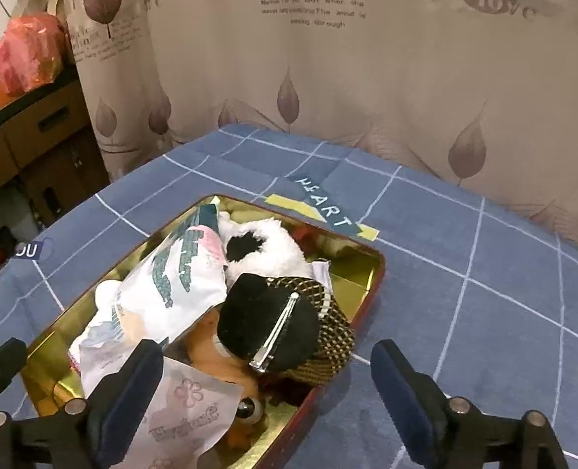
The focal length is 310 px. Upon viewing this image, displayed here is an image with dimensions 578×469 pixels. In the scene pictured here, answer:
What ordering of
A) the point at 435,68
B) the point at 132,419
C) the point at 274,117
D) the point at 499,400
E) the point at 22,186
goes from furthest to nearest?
1. the point at 22,186
2. the point at 274,117
3. the point at 435,68
4. the point at 499,400
5. the point at 132,419

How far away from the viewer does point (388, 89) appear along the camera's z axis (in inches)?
13.96

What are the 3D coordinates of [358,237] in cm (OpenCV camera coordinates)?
(6.8, 0.3, 29.6)

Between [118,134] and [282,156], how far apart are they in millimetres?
414

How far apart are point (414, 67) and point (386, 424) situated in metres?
0.37

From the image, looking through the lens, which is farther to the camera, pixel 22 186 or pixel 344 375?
pixel 22 186

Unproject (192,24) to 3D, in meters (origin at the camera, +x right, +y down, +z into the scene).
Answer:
(-0.155, -0.366, 0.415)

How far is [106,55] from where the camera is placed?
1.503ft

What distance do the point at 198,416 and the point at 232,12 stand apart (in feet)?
1.71

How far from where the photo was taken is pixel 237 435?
0.482 feet

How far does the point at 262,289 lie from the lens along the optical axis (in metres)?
0.16

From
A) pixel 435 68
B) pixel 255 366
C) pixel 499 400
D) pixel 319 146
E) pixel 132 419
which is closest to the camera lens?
pixel 132 419

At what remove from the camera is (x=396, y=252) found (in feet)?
0.91

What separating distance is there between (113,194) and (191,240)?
28.7 centimetres

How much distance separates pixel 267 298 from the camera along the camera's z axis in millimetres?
158

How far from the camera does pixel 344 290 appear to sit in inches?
9.59

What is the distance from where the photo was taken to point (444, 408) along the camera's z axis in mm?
64

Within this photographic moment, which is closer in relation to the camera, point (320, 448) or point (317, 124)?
point (320, 448)

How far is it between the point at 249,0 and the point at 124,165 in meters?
0.47

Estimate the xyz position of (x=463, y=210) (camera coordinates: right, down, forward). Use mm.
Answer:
(211, -32, 325)

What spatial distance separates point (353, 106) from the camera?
0.40m

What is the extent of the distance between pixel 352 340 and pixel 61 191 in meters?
0.88

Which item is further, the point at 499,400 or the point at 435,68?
the point at 435,68
